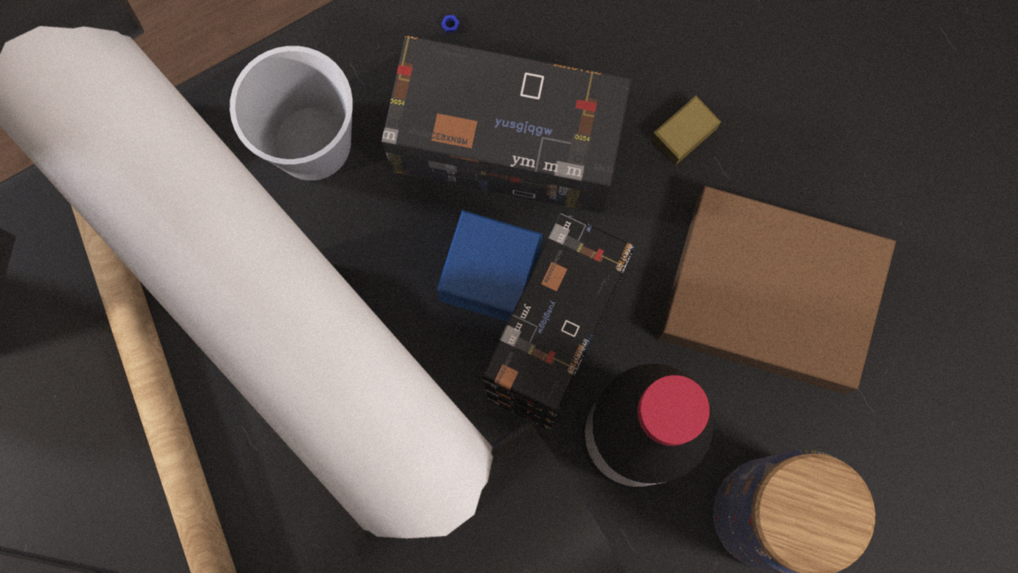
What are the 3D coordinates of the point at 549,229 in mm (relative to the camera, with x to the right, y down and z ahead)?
(25, -35, 857)

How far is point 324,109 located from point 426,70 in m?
0.096

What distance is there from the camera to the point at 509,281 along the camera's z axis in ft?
2.632

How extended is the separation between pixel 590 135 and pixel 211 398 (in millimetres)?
279

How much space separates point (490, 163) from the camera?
79.1cm

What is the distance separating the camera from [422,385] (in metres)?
0.434

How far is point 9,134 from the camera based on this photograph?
0.427 metres

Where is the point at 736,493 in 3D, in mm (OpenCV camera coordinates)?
(122, 111, 749)

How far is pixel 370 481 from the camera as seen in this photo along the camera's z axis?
16.65 inches

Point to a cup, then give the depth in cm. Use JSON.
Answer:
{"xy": [294, 111], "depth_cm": 86.5}

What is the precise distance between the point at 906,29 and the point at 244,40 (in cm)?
98.7

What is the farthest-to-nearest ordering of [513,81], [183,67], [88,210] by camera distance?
[183,67] → [513,81] → [88,210]

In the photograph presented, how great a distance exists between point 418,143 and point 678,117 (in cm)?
16.7

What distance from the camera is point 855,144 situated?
0.865 metres

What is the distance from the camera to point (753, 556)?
0.734 meters

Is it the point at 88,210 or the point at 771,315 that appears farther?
the point at 771,315

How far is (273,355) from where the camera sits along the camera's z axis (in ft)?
1.370

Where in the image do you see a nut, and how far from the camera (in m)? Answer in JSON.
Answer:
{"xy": [449, 19], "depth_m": 0.876}

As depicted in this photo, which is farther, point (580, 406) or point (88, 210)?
point (580, 406)
